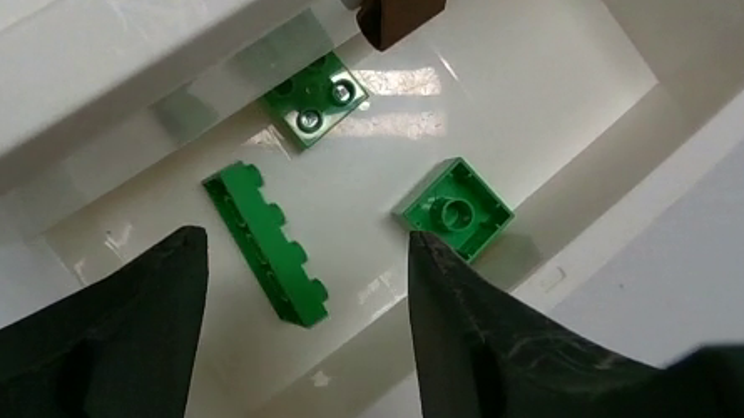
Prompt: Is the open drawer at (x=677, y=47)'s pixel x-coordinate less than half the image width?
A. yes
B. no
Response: B

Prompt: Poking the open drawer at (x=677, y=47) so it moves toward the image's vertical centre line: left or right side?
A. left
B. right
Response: B

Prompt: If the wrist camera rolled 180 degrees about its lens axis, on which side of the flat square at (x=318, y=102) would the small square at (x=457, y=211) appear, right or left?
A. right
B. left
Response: B

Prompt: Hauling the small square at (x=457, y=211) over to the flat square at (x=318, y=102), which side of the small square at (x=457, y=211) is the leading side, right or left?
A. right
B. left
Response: B

